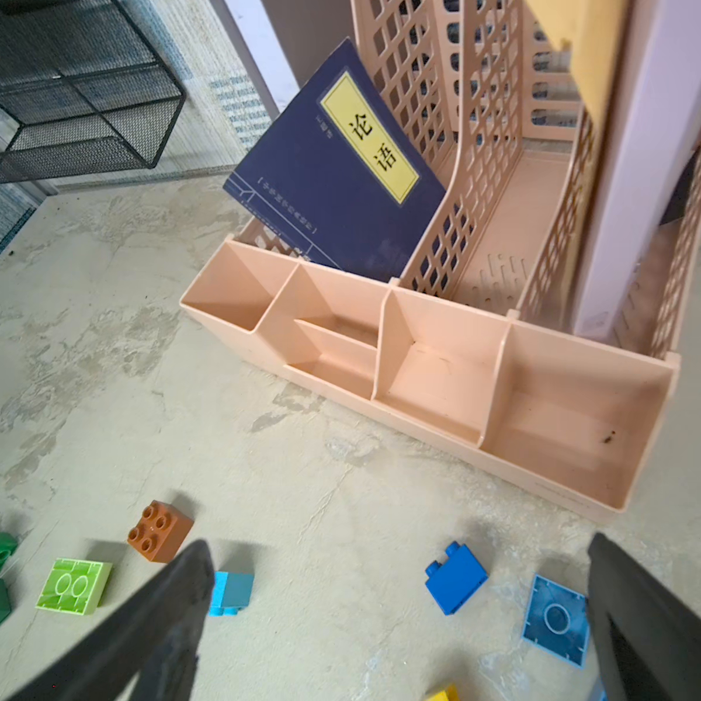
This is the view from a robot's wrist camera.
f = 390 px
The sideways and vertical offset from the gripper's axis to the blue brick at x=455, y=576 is 1.2 inches right and 4.9 inches down.
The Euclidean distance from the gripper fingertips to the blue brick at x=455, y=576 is 6.0 inches.
